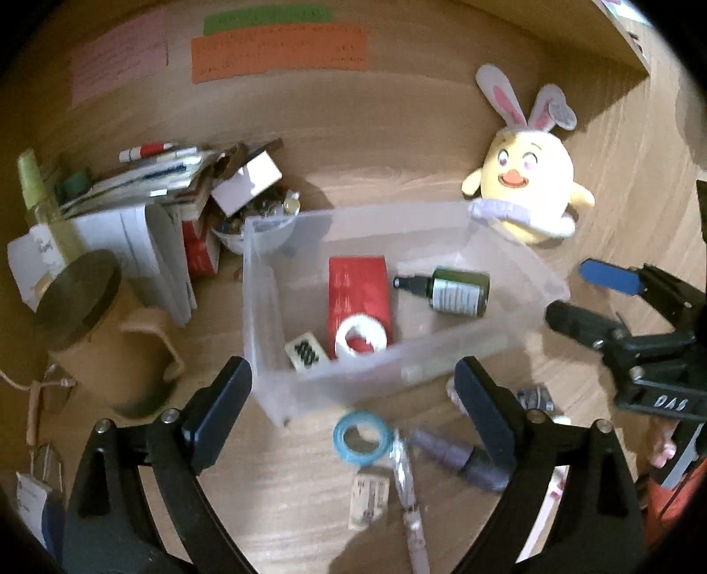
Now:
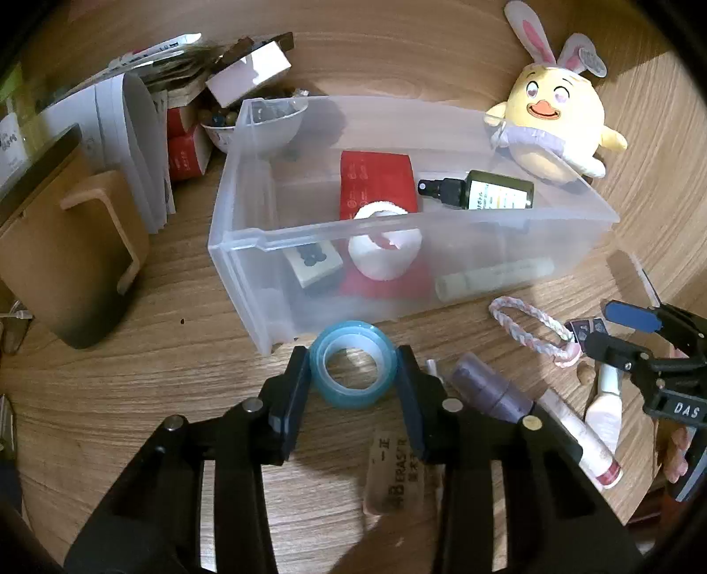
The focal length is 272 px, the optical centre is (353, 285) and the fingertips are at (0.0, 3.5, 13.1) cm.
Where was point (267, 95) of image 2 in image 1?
[263, 200]
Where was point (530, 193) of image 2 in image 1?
[484, 285]
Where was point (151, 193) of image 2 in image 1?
[177, 295]
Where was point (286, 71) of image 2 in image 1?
[278, 180]
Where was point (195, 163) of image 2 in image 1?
[209, 265]
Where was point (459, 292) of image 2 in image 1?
[421, 376]
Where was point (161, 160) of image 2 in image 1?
[182, 265]
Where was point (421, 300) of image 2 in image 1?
[392, 385]
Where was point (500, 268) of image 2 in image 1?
[456, 354]
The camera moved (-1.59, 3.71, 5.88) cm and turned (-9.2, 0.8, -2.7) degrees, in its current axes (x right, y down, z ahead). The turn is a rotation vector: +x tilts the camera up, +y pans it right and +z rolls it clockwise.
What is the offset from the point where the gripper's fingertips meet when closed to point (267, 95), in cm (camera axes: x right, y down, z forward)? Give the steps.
Match in image 1: (263, 200)
Lens distortion: too large to triangulate
Estimated depth ≈ 20.5 cm
Right of the camera ≈ -8.3 cm
Down from the camera ≈ -18.3 cm
Offset = (right, down, depth) − fingertips = (-8.3, -18.3, 20.5) − (0.0, 3.5, 13.1) = (-8.3, -21.8, 7.4) cm
Would closing now pinch that exact spot? no
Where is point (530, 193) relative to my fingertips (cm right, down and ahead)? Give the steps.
Match in image 1: (484, 285)
Lens distortion: too large to triangulate
Estimated depth ≈ 15.6 cm
Right of the camera ≈ 12.6 cm
Down from the camera ≈ -6.6 cm
Offset = (right, down, depth) − fingertips = (12.6, -6.6, 15.6) − (0.0, 3.5, 13.1) = (12.6, -10.1, 2.5) cm
Would closing now pinch that exact spot? no
